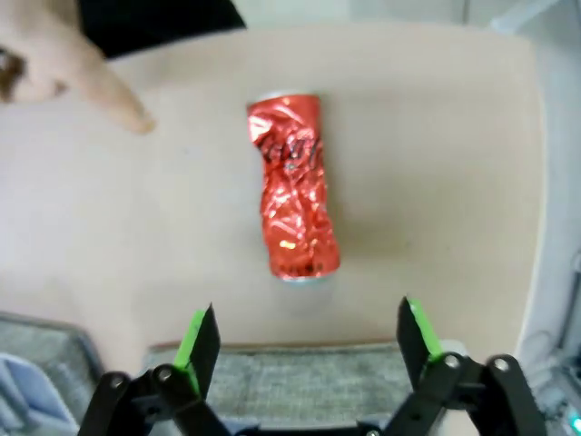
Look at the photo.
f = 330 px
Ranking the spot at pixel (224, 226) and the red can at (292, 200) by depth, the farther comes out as the spot at pixel (224, 226).
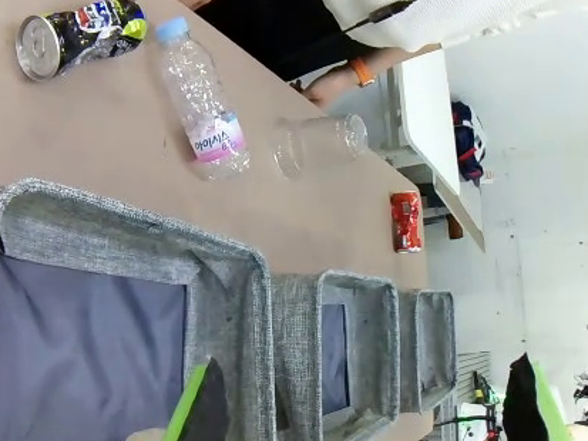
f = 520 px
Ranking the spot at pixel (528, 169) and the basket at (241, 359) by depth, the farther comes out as the spot at pixel (528, 169).
